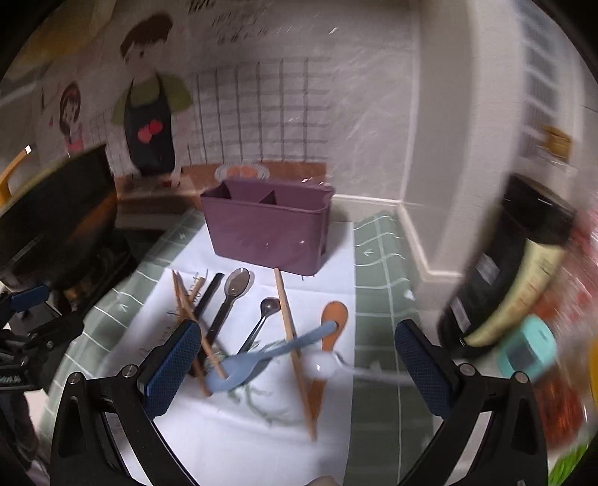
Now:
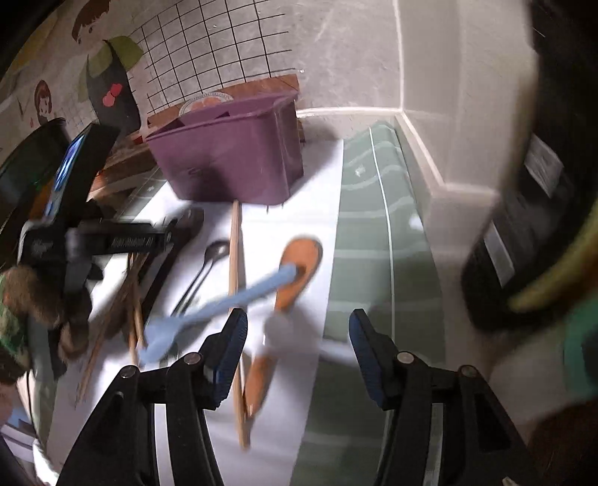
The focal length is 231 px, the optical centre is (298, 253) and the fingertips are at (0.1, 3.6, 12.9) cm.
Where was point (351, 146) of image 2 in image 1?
[360, 229]
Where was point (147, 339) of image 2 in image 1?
[227, 371]
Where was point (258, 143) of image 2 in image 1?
[307, 231]
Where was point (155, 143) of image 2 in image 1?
[210, 207]
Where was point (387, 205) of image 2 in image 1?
[389, 282]
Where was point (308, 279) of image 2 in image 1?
[340, 330]
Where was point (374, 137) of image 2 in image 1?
[380, 227]
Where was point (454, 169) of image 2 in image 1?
[436, 262]
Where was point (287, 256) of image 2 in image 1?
[326, 315]
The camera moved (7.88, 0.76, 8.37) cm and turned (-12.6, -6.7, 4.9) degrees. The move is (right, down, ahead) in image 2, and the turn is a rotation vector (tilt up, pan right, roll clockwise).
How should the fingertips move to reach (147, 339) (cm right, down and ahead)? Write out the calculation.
Same point in image 1: (227, 371)
Lens distortion: too large to triangulate
Depth by eye ≈ 14.9 cm
Right of the camera ≈ -12.3 cm
Down from the camera ≈ 7.0 cm
From the fingertips = (right, down, depth) - fingertips = (-12.3, 7.0, 14.9) - (0.1, 3.6, 12.9) = (-12.4, 3.4, 2.0) cm
Between the fingers? no
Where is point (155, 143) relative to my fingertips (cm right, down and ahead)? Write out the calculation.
Same point in image 1: (210, 207)
Lens distortion: too large to triangulate
Depth by eye ≈ 21.9 cm
Right of the camera ≈ -17.6 cm
Down from the camera ≈ -13.5 cm
From the fingertips = (right, down, depth) - fingertips = (-17.6, -13.5, 21.9) - (0.1, 3.6, 12.9) = (-17.7, -17.1, 9.0) cm
Between the fingers? no
